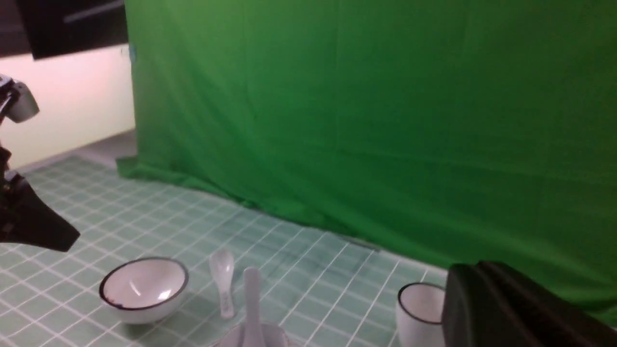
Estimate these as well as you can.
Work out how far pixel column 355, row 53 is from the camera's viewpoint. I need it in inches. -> 27.6 in
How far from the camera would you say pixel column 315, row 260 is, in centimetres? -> 72.8 cm
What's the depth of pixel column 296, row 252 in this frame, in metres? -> 0.747 m
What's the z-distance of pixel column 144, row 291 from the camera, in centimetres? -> 61.0 cm
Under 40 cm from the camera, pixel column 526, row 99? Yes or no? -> No
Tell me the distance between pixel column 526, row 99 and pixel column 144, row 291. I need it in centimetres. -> 59.2 cm
